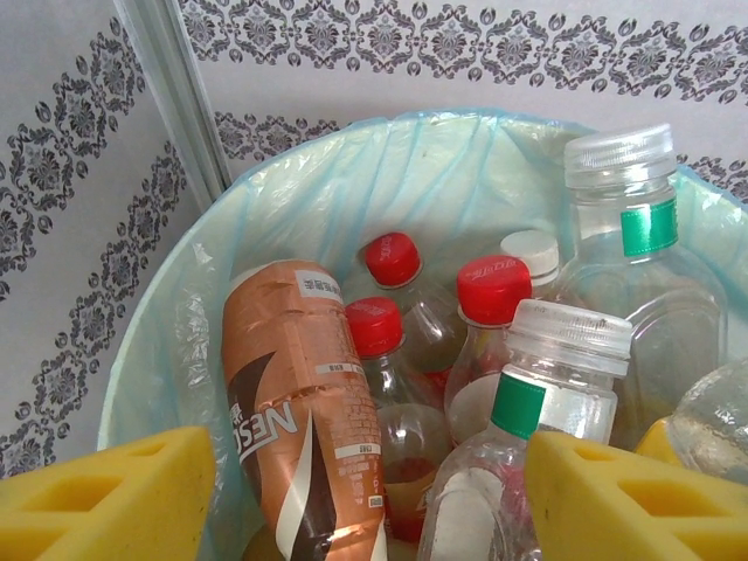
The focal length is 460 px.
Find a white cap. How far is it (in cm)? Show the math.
Position in the image: (637, 154)
Opposite edges: (615, 131), (622, 182)
Size in the image = √((622 - 615)² + (182 - 131)²) = 51 px
Physical size ≈ 2.0 cm
Distance from the camera = focal length · physical size / size in the image = 460 · 2.0 / 51 = 18.0 cm
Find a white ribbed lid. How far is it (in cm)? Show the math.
Position in the image: (593, 338)
Opposite edges: (565, 357), (579, 309)
Size in the image = √((579 - 565)² + (357 - 309)²) = 50 px
Physical size ≈ 1.7 cm
Distance from the camera = focal length · physical size / size in the image = 460 · 1.7 / 50 = 15.6 cm
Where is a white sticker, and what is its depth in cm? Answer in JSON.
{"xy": [316, 285], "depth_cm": 19.5}
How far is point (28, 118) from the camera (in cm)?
31.9
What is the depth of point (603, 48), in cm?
41.0
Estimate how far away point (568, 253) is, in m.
0.247
